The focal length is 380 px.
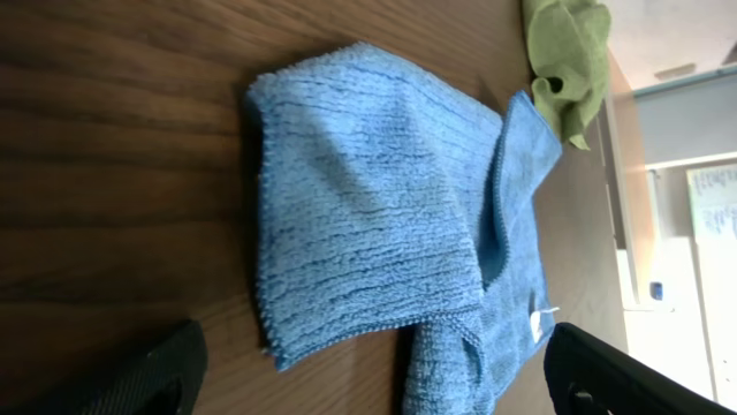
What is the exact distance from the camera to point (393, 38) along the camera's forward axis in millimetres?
198

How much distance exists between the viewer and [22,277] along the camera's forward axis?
0.246 ft

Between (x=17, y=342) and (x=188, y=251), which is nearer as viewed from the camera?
(x=17, y=342)

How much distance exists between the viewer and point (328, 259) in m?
0.13

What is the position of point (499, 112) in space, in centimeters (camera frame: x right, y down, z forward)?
(11.0, -8.3, 32.1)

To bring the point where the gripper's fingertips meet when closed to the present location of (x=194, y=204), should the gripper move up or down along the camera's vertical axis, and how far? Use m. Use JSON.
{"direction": "up", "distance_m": 0.035}

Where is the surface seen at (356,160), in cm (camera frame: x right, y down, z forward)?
(-0.5, -1.7, 13.7)

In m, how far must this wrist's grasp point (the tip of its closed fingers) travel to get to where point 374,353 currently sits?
0.07

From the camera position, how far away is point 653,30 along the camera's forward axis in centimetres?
114.5

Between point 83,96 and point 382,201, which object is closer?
point 83,96

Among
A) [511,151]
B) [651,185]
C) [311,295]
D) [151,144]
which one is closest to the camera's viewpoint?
[151,144]

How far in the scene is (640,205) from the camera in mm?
1543

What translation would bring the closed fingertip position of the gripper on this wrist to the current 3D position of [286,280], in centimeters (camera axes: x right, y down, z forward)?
(-2.5, -1.2, 1.9)

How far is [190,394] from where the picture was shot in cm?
9.0

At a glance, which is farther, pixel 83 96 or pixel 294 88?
pixel 294 88

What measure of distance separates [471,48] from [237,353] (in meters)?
0.27

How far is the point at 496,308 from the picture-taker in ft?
0.80

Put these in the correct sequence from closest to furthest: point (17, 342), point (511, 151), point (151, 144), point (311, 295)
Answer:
point (17, 342), point (151, 144), point (311, 295), point (511, 151)

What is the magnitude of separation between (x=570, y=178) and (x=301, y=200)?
0.53 metres

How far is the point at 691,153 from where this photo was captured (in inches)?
110.88

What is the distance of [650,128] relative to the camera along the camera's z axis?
9.568 ft

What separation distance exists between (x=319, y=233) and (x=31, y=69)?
0.08m

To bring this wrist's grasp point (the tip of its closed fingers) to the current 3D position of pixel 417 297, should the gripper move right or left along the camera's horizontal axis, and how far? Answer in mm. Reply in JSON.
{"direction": "right", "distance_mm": 20}

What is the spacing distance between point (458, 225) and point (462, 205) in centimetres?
4.5

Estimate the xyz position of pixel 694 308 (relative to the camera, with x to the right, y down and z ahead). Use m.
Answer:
(2.805, 0.864, 3.203)

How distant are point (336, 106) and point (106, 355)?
0.09m

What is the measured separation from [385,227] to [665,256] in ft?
13.48
